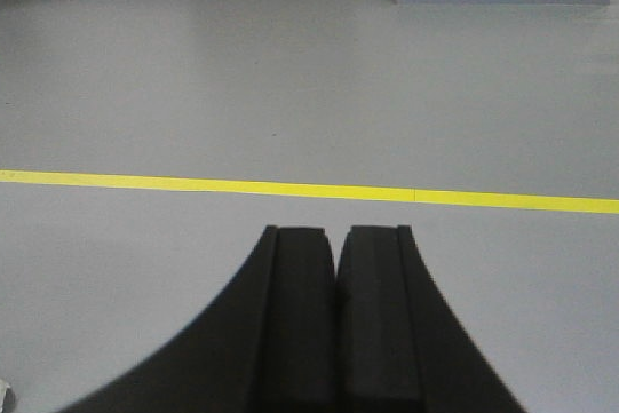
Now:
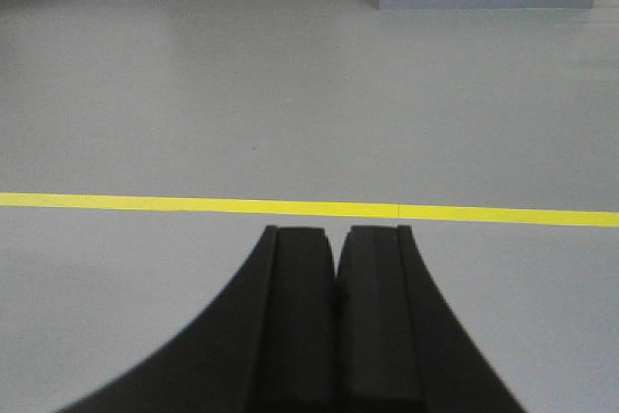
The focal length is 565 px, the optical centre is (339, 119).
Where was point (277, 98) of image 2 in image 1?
[296, 88]
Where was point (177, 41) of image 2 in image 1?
[200, 32]
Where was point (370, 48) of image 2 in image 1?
[387, 41]
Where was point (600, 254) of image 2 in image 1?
[610, 240]
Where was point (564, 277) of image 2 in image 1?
[575, 260]
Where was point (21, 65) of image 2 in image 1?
[49, 53]
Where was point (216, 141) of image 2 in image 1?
[238, 127]
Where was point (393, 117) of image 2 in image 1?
[409, 107]
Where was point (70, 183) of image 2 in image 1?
[98, 164]
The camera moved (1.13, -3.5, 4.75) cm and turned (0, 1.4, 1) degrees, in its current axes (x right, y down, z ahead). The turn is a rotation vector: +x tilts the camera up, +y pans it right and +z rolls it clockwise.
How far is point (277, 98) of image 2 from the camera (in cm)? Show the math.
Same point in image 1: (296, 88)
Lens distortion: small
Without the rotation = (296, 88) rotated by (0, -1.4, -1) degrees = (282, 89)
Shift in y = 89 - 98 = -9 px, too small to triangulate
Depth: about 195.6 cm
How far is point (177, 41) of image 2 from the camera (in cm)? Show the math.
Same point in image 1: (200, 32)
Lens distortion: small
Without the rotation = (200, 32) rotated by (0, -1.4, -1) degrees = (184, 34)
Shift in x = 184 - 177 = 7 px, too small to triangulate
Depth: about 241.8 cm
